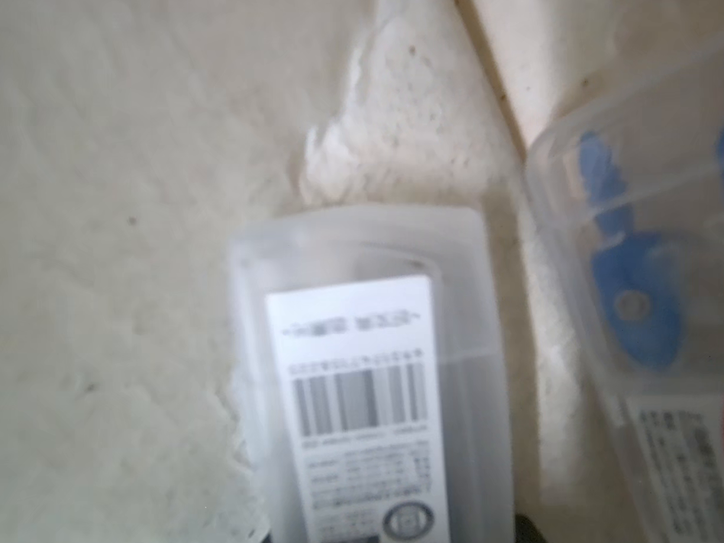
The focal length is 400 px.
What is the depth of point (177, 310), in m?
0.083
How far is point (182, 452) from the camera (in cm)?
9.0
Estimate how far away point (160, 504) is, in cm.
9.2
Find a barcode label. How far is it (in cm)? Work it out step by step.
Position in the image: (342, 401)
Opposite edges: (295, 408), (425, 391)
Size in pixels = sqrt((425 - 295)^2 + (408 - 391)^2) = 131 px
True size: about 2.4 cm
Depth = focal length * true size / size in pixels = 400 * 2.4 / 131 = 7.3 cm
